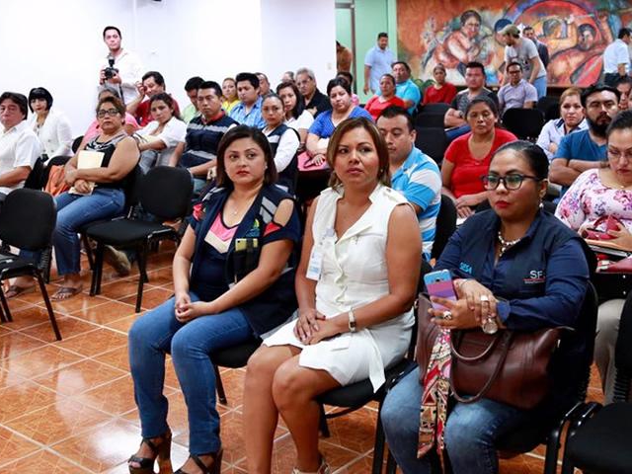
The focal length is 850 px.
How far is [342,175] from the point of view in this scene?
9.24 ft

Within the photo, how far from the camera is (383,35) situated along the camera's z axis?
1304cm

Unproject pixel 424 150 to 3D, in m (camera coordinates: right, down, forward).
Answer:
(0.85, -0.68, 6.61)

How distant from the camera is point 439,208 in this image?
153 inches

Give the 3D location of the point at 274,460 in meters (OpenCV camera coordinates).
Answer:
(-0.15, 0.80, 3.04)

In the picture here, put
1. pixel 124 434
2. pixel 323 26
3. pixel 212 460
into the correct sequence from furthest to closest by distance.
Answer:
1. pixel 323 26
2. pixel 124 434
3. pixel 212 460

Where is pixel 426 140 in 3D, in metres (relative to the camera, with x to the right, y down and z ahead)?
(0.87, -0.76, 6.64)

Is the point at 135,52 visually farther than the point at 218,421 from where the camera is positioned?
Yes

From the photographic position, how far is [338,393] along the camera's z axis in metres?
2.53

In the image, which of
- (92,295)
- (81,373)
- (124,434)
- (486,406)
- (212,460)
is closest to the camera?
(486,406)

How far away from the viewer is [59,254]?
5477 mm

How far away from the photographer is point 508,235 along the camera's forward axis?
98.5 inches

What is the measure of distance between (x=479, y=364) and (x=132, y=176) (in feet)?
12.8

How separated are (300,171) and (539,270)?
350cm

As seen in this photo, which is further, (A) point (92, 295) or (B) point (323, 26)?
(B) point (323, 26)

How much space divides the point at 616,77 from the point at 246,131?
9517mm

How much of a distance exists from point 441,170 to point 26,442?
2.82m

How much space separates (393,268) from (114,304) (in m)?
3.02

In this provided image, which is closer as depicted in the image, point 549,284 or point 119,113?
point 549,284

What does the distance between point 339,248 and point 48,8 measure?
7.62 m

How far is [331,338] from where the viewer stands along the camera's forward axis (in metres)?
2.66

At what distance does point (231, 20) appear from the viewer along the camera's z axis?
10.7 meters

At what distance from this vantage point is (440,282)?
2311mm
